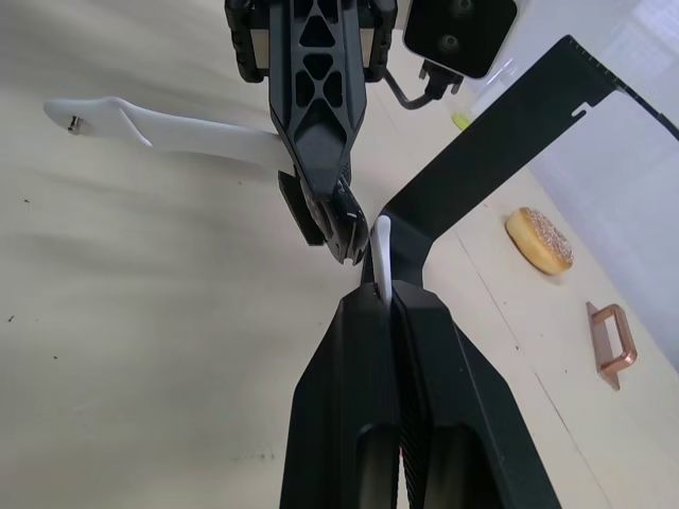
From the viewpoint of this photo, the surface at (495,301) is 0.389 m away.
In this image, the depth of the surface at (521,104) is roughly 0.262 m.
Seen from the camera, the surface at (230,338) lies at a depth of 0.194 m.
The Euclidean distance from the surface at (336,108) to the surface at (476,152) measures 0.201 m.
